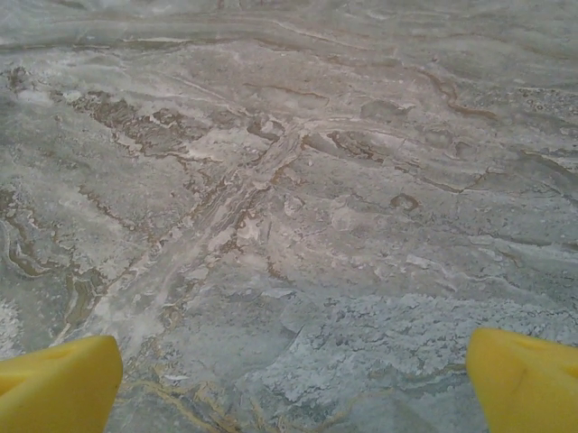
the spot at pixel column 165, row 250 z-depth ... 191 mm
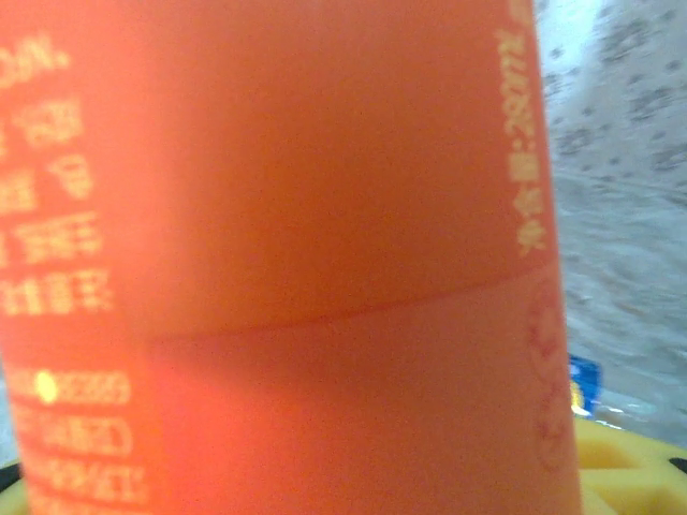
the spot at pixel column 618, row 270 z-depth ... 463 mm
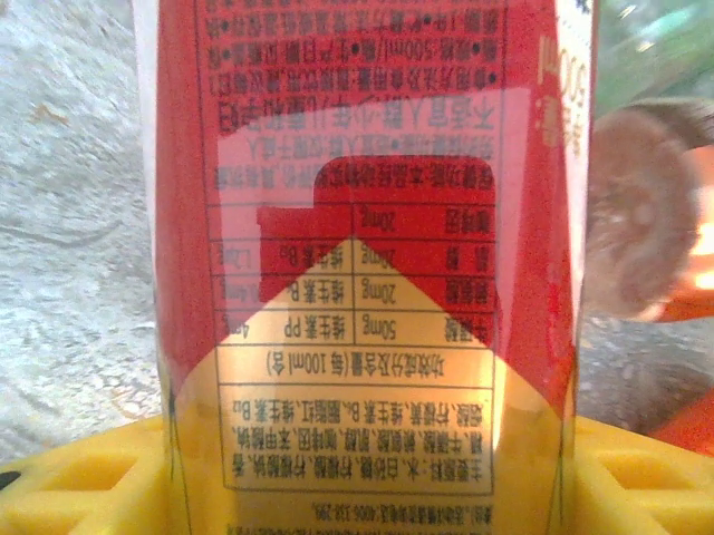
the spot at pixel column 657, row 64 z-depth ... 110 mm
